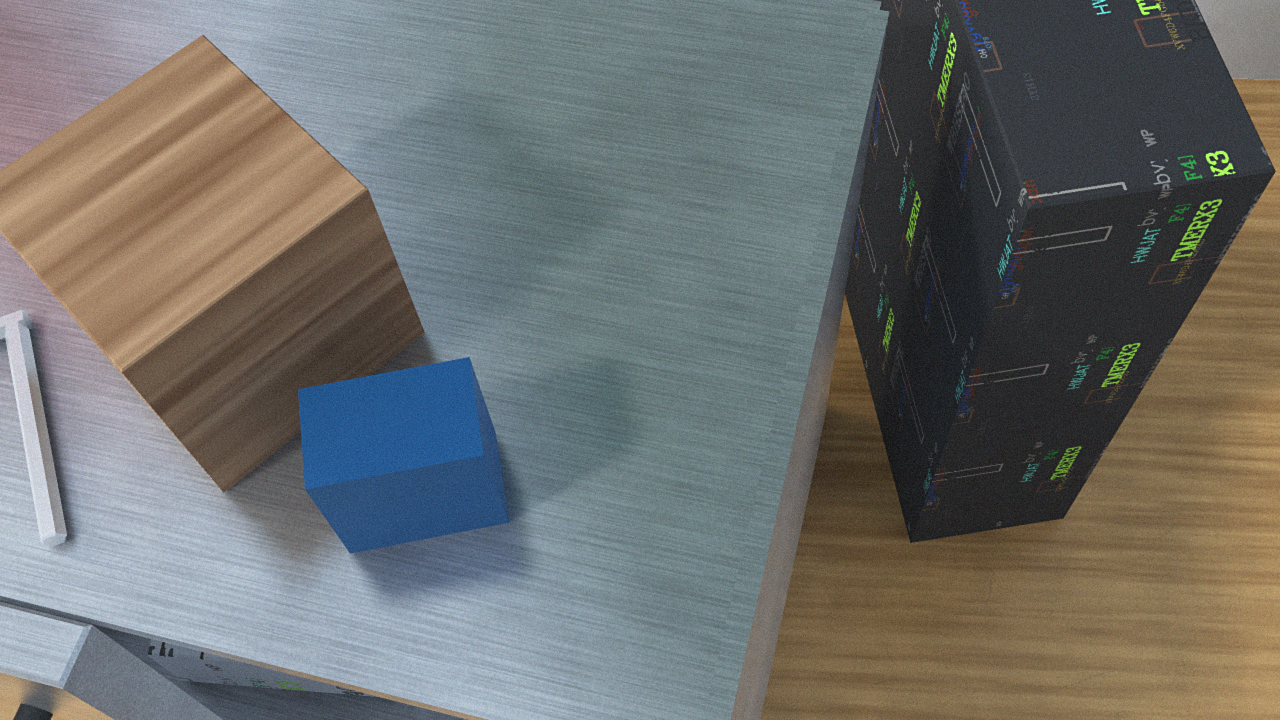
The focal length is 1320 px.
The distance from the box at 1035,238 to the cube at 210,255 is 8.0 inches.
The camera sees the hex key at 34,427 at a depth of 11.7 inches.
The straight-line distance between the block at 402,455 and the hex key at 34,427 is 3.9 inches.
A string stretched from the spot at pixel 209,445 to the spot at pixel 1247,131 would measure 10.2 inches.
